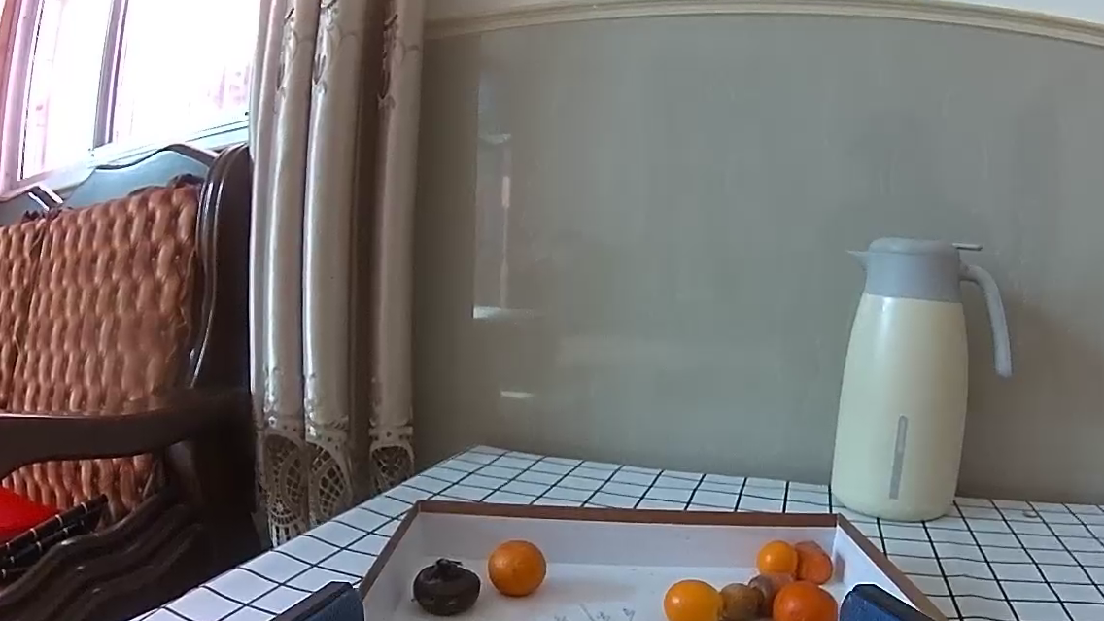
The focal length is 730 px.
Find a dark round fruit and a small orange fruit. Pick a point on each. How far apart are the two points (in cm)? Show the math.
Dark round fruit: at (445, 587), depth: about 44.7 cm
Small orange fruit: at (515, 566), depth: about 47.7 cm
Difference across the image: about 4.3 cm
Depth difference = 47.7 - 44.7 = 3.0 cm
Straight-line distance = sqrt(difference across the image^2 + depth difference^2) = sqrt(4.3^2 + 3.0^2) = 5.2 cm
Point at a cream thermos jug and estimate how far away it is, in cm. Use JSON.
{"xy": [904, 377], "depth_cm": 64.4}
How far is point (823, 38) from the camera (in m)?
0.73
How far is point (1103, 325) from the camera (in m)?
0.69
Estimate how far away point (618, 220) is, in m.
0.83
